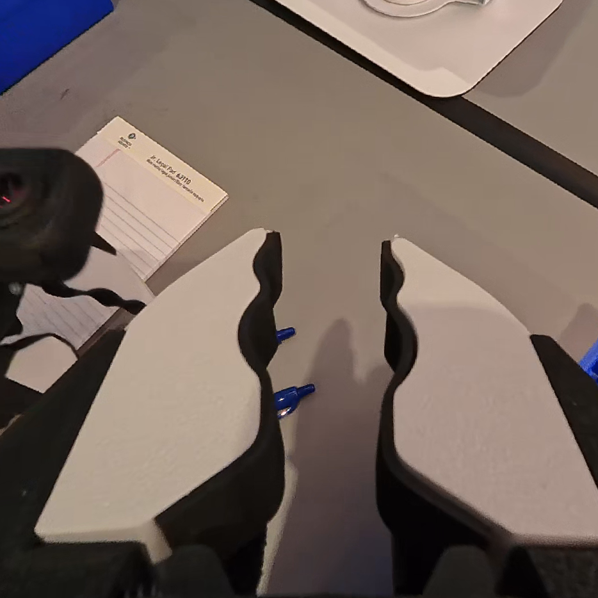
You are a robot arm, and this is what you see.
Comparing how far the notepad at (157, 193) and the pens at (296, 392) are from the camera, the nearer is the pens.
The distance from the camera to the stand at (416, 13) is 413 millimetres.
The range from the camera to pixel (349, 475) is 296 millimetres.
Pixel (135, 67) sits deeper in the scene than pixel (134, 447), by 372 millimetres.
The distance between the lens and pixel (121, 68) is 447 millimetres.
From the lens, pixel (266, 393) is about 81 millimetres away.
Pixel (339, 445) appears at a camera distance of 303 millimetres.
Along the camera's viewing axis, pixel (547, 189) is 344 millimetres out.
